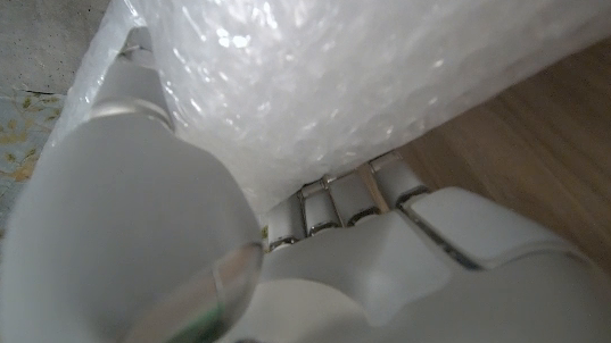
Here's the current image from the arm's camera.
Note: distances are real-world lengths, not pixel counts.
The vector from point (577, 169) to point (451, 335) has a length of 6 in.
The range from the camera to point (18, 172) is 18 in.
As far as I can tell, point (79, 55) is 26 in from the camera.
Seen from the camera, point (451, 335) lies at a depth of 2 in.
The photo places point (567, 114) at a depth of 6 in.
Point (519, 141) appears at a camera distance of 6 in.
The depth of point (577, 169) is 5 in.
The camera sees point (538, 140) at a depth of 6 in.
